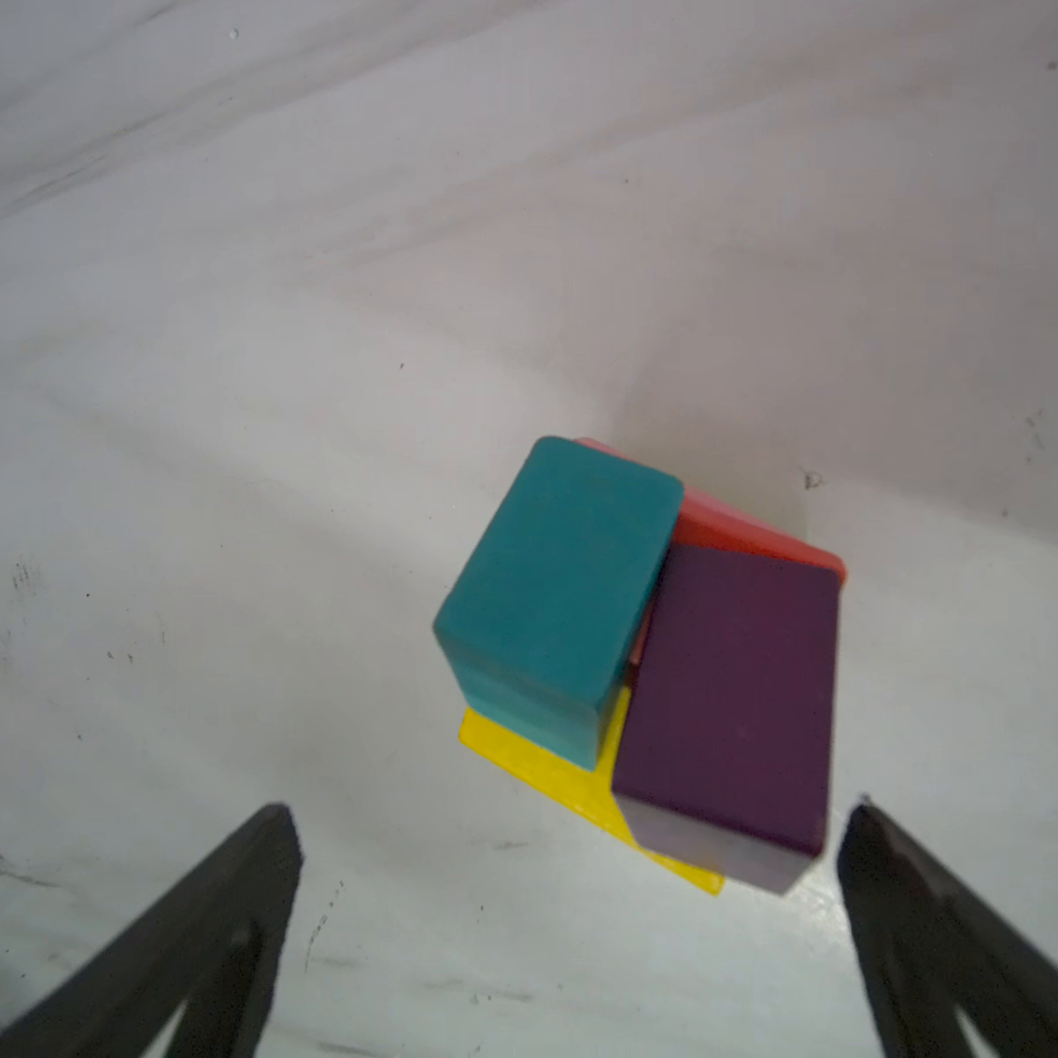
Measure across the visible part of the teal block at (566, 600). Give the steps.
True size: about 3.1 cm
Opposite edges: (464, 567), (639, 625)
Size in the image = sqrt((639 - 464)^2 + (625 - 567)^2) = 184 px
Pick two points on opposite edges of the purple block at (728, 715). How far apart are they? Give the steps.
True size: about 3.0 cm
Opposite edges: (633, 695), (831, 737)
Size in the image = sqrt((831 - 633)^2 + (737 - 695)^2) = 202 px
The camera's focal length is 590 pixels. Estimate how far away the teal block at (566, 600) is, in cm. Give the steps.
Distance = focal length * true size / size in the image = 590 * 3.1 / 184 = 9.9 cm
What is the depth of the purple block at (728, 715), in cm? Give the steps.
Distance = focal length * true size / size in the image = 590 * 3.0 / 202 = 8.8 cm
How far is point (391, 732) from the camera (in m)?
0.21
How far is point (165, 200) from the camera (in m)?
0.23
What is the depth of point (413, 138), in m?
0.19
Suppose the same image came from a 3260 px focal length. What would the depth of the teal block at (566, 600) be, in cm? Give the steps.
Distance = focal length * true size / size in the image = 3260 * 3.1 / 184 = 54.9 cm
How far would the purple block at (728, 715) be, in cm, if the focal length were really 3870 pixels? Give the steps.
Distance = focal length * true size / size in the image = 3870 * 3.0 / 202 = 57.5 cm
